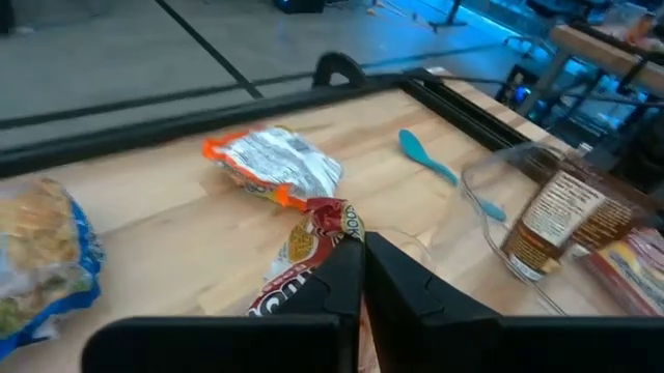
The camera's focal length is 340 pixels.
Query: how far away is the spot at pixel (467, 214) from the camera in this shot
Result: 40.4 centimeters
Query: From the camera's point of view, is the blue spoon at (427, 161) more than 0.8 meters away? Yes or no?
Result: no
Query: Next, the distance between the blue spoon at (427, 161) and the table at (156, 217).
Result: 33.8 centimeters
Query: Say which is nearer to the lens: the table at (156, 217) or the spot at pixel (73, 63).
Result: the table at (156, 217)
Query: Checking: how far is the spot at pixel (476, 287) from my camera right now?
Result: 33.0 centimeters
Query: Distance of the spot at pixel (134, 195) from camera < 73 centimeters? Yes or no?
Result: yes
